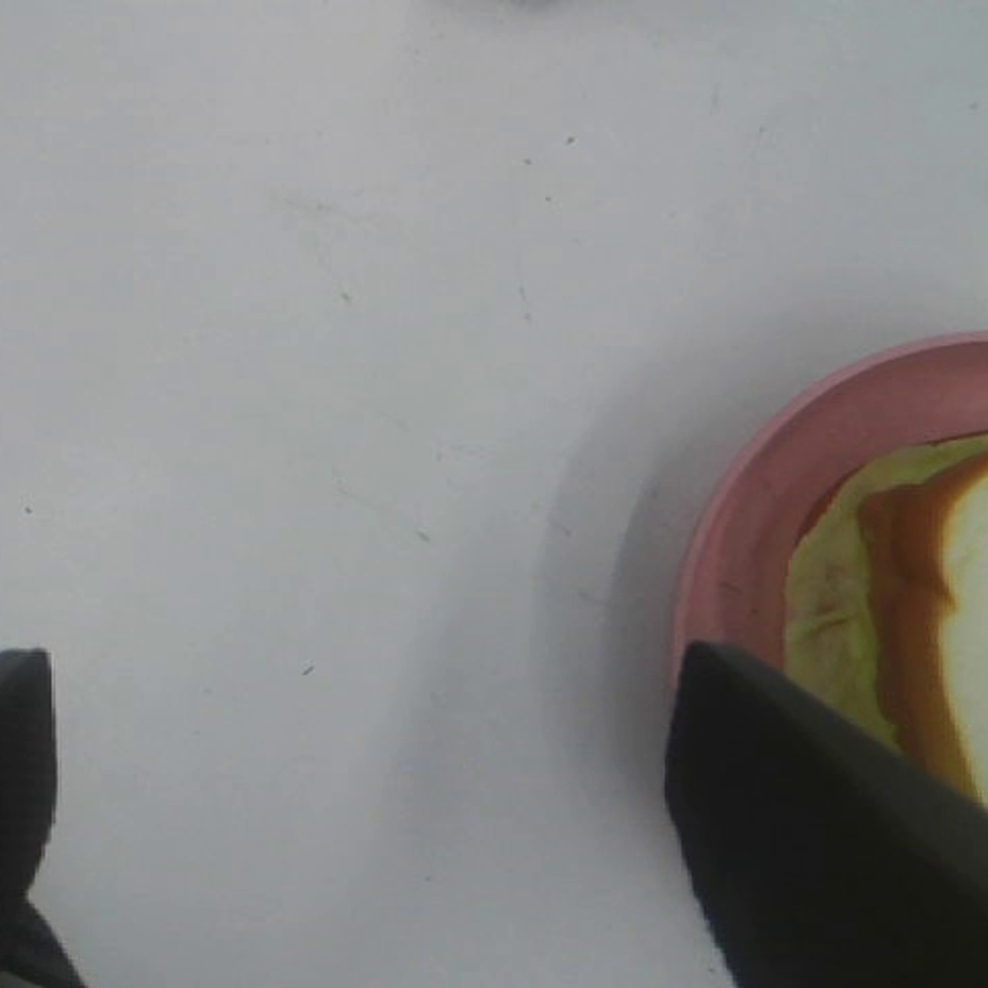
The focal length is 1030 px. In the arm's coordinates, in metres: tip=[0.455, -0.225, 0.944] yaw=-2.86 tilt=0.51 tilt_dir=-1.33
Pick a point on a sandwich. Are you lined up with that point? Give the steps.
Sandwich: pixel (941, 597)
Where the gripper would land: (333, 645)
Offset right in the picture ~ 0.159 m
Offset up in the picture ~ 0.016 m
Picture right, in the arm's axes = (cos(yaw), sin(yaw)) = (cos(-2.86), sin(-2.86)) = (-0.961, -0.278)
Picture up, in the arm's axes = (-sin(yaw), cos(yaw)) = (0.278, -0.961)
Move = offset right * picture right + offset up * picture up = 0.159 * (-0.961, -0.278) + 0.016 * (0.278, -0.961) = (-0.148, -0.060) m
New position = tip + move = (0.455, -0.225) + (-0.148, -0.060) = (0.307, -0.285) m
Distance to move = sqrt((-0.148)**2 + (-0.060)**2) = 0.160 m
Lined up (within 0.02 m)? 0.160 >= 0.02, so no
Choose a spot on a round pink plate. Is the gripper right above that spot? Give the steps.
Round pink plate: pixel (746, 497)
Where the gripper would land: (333, 645)
Offset right in the picture ~ 0.124 m
Offset up in the picture ~ 0.045 m
Picture right, in the arm's axes = (cos(yaw), sin(yaw)) = (cos(-2.86), sin(-2.86)) = (-0.961, -0.278)
Picture up, in the arm's axes = (-sin(yaw), cos(yaw)) = (0.278, -0.961)
Move = offset right * picture right + offset up * picture up = 0.124 * (-0.961, -0.278) + 0.045 * (0.278, -0.961) = (-0.107, -0.078) m
New position = tip + move = (0.455, -0.225) + (-0.107, -0.078) = (0.348, -0.303) m
Distance to move = sqrt((-0.107)**2 + (-0.078)**2) = 0.132 m
Lined up (within 0.02 m)? 0.132 >= 0.02, so no
